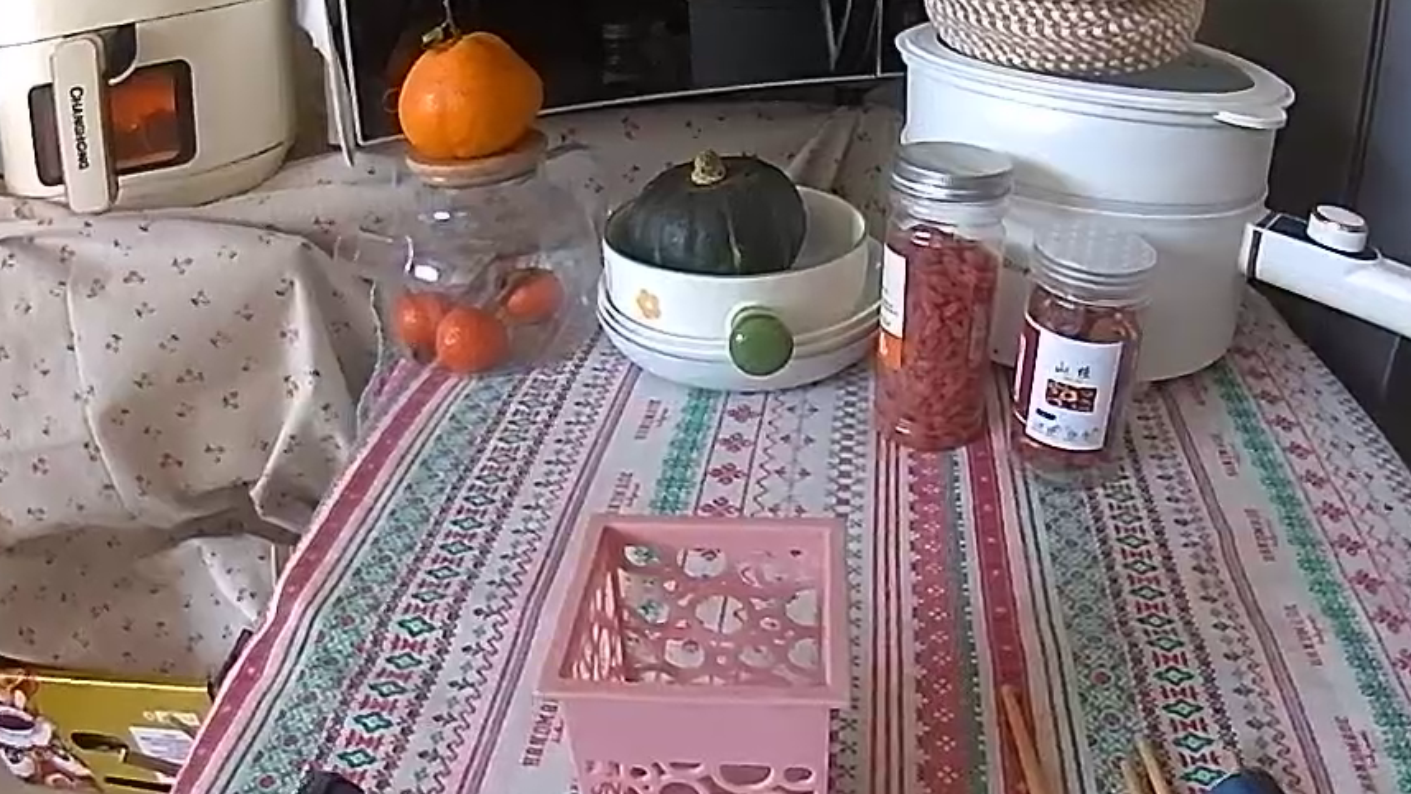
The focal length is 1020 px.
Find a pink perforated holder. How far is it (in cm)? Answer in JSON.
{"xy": [717, 776], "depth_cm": 26.4}
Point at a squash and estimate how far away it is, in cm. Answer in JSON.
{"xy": [717, 211], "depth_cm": 53.5}
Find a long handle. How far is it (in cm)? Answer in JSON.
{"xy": [1331, 262], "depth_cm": 49.7}
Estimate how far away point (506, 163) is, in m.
0.536
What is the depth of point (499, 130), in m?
0.519
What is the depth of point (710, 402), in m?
0.561
